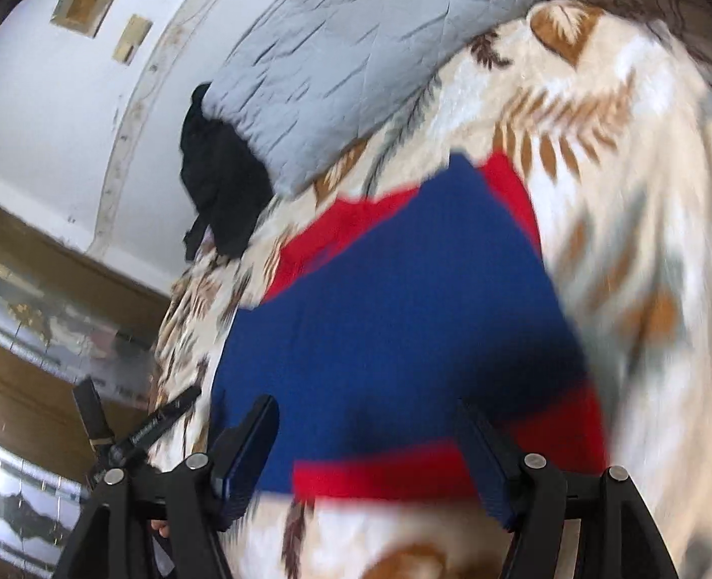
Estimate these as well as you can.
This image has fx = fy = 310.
(1) From the camera, how far is the point at 379,207? (in centimetres)
Solution: Approx. 29.5 cm.
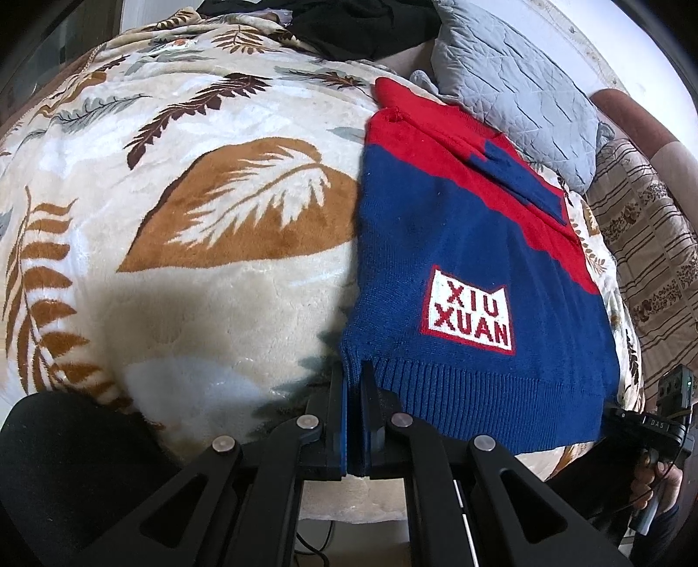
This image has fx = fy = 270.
(2) From the camera, how far is the point at 313,166? (in centimetres)
Solution: Approx. 17.2 cm.
